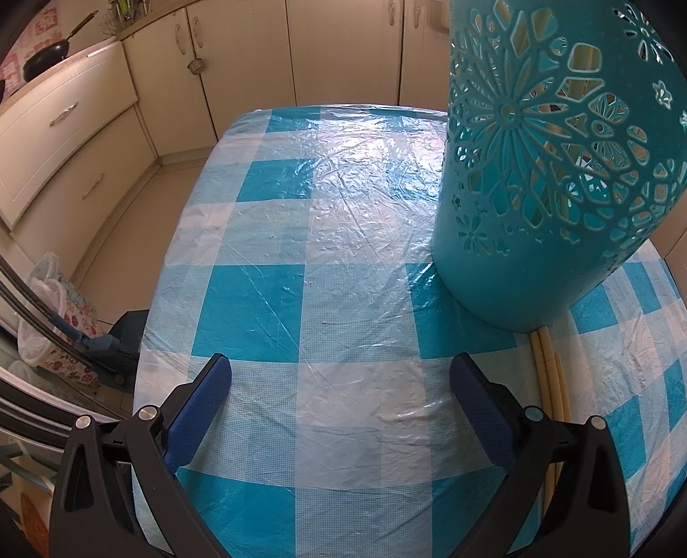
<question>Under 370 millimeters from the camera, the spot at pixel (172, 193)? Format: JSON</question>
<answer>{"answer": false}</answer>
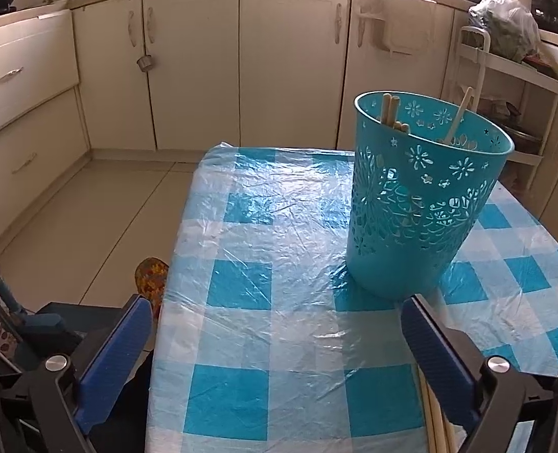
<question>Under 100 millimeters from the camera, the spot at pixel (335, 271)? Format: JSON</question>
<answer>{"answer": false}</answer>
